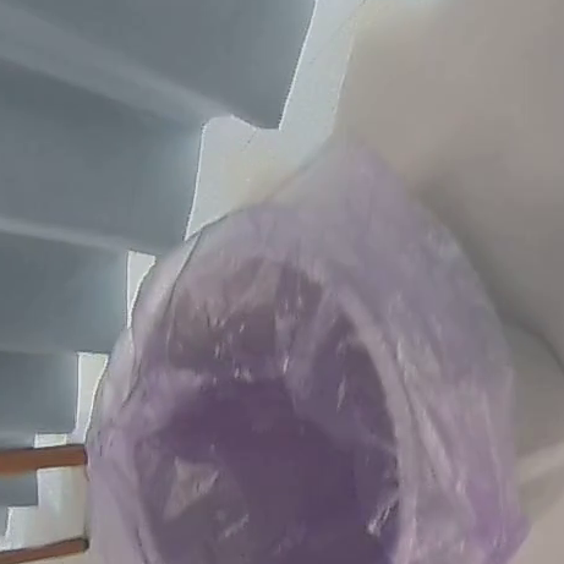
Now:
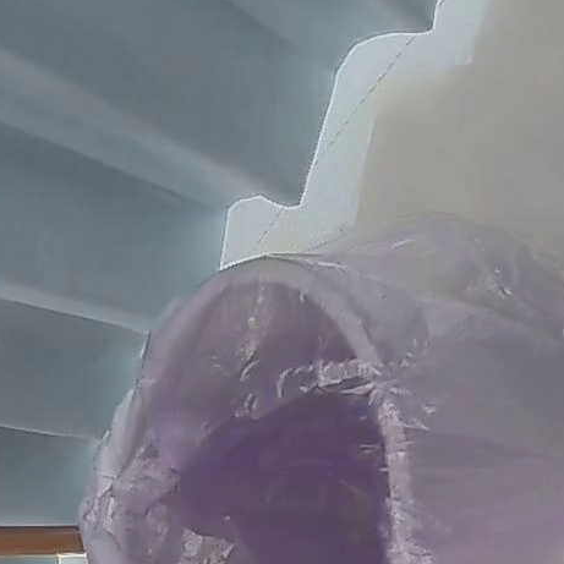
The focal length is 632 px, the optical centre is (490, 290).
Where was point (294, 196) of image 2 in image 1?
[272, 120]
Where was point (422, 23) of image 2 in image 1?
out of view
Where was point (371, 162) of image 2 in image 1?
[350, 91]
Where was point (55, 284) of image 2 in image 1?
[37, 213]
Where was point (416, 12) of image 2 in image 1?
out of view
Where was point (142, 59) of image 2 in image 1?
out of view
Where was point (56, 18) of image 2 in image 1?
out of view
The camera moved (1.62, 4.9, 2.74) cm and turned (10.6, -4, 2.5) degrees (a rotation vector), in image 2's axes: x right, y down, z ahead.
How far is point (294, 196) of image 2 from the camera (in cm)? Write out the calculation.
Match in image 1: (272, 120)
Lens distortion: too large to triangulate
Estimated depth ≈ 61.0 cm
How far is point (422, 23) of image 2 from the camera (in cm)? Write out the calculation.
Match in image 1: out of view, so can't triangulate
Estimated depth ≈ 57.0 cm
